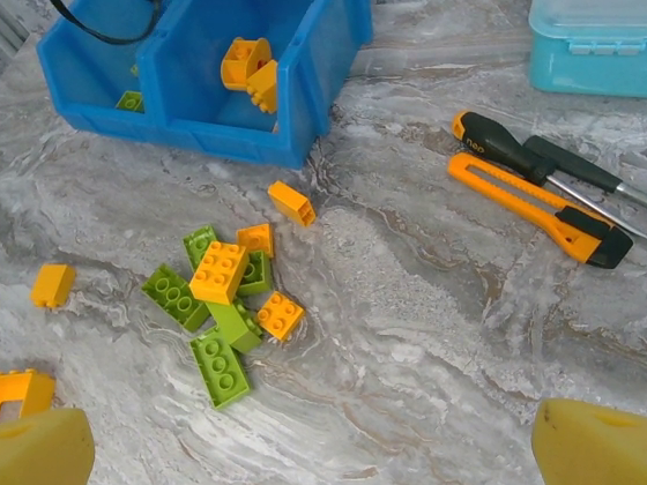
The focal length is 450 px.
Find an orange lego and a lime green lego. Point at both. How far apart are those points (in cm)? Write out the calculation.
Orange lego: at (220, 271), depth ≈ 36.2 cm
Lime green lego: at (165, 288), depth ≈ 40.1 cm
Difference in the image plane ≈ 5.8 cm
Depth difference = 40.1 - 36.2 = 3.9 cm
Total distance = √(difference in the image plane² + depth difference²) = √(5.8² + 3.9²) = 7.0 cm
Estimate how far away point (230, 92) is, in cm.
52.3
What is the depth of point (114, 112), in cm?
47.6
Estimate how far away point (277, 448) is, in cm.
33.6
